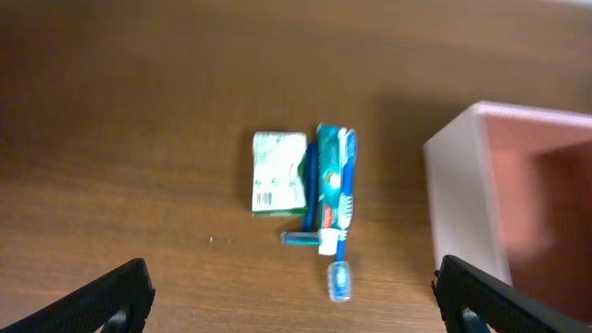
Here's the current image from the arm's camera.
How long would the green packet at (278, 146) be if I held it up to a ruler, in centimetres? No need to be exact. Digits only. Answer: 9
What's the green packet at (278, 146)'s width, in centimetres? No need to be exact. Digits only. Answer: 5
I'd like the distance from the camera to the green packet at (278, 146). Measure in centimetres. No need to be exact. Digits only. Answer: 32
